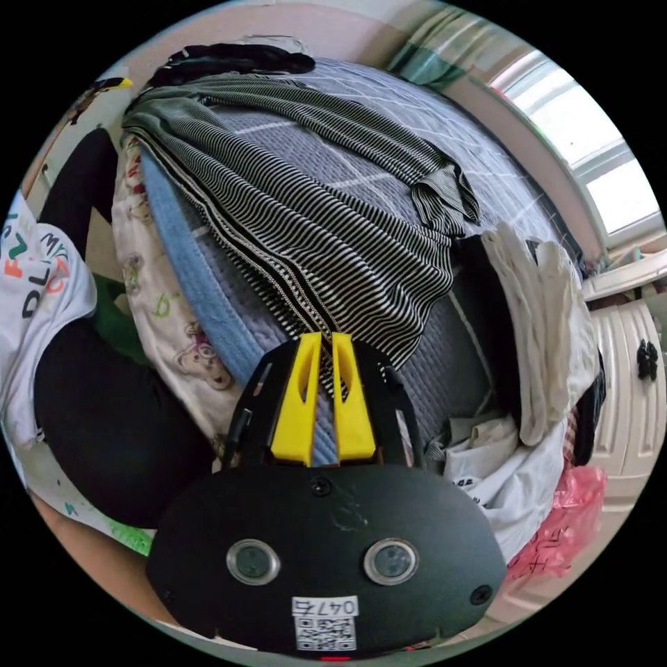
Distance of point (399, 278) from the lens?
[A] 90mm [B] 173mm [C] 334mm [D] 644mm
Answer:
B
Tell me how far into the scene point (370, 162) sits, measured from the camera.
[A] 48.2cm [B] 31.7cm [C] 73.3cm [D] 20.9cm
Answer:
D
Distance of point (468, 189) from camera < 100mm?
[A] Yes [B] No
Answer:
B
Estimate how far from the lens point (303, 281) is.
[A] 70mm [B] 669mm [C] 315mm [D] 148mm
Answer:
D
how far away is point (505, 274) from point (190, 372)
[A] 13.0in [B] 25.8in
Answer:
A
